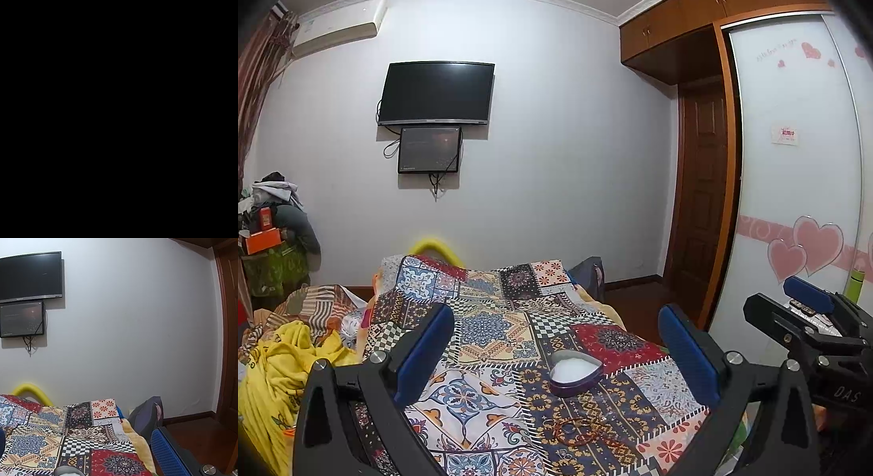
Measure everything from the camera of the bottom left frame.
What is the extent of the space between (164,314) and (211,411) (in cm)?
130.2

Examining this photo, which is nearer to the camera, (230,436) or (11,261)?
(11,261)

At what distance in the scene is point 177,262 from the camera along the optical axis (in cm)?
182.5

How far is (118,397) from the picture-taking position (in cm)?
176.9

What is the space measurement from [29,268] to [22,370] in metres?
0.91

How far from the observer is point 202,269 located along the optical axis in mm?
1918

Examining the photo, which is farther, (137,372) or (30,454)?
(137,372)

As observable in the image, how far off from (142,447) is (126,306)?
1.30 m

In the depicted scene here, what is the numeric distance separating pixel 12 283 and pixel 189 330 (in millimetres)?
1747

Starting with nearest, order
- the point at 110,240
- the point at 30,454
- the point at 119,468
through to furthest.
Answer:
1. the point at 119,468
2. the point at 30,454
3. the point at 110,240

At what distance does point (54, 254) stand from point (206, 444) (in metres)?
2.21

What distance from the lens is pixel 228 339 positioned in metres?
1.87

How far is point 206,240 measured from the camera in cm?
170.7

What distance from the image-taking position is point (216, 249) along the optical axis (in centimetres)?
178.2

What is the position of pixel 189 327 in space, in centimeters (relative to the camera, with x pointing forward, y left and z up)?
(191.1, -75.0, 31.8)

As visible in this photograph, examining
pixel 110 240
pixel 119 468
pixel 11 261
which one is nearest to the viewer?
pixel 119 468

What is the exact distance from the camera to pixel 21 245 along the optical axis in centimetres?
141.2

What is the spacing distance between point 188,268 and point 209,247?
0.52 meters

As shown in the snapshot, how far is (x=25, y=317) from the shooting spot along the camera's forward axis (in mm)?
1422

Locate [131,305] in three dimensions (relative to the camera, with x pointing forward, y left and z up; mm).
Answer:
(1722, -122, 474)

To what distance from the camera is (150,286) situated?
5.769ft

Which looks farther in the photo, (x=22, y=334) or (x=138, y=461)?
(x=22, y=334)

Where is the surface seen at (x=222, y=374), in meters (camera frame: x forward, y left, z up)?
(1.975, -1.207, -0.165)
